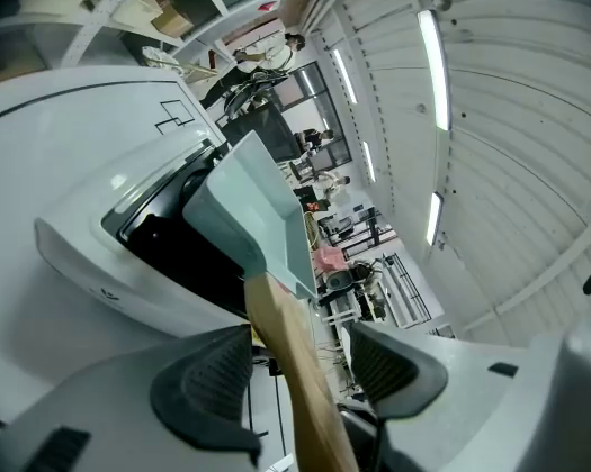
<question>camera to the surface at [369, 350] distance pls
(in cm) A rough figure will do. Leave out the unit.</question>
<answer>6</answer>
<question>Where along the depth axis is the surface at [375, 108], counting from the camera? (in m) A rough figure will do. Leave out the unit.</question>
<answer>3.00</answer>
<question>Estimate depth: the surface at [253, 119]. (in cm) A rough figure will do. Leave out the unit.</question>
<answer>105</answer>
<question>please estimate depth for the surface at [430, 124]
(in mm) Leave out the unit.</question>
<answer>1826</answer>
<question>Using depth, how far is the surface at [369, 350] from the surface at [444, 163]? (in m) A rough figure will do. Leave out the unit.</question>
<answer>3.06</answer>
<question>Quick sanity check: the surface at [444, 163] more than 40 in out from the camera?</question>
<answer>Yes</answer>
